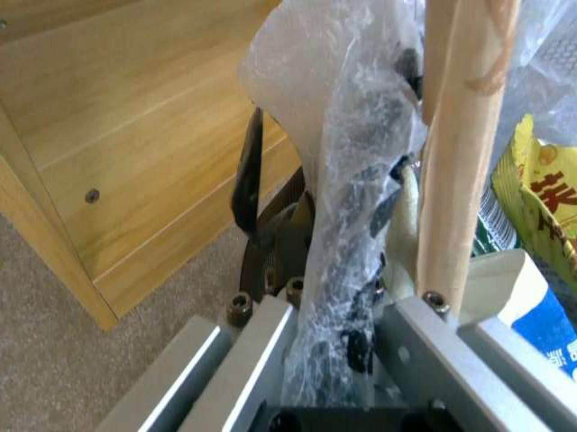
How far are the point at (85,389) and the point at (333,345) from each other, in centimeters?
approx. 32.4 cm
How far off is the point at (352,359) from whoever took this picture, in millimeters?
approx. 92 mm
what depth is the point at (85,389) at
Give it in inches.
approx. 11.8 in
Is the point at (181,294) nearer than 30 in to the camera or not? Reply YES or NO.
YES
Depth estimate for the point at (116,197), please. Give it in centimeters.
approx. 29.9 cm
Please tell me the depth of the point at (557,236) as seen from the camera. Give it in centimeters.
approx. 14.4 cm
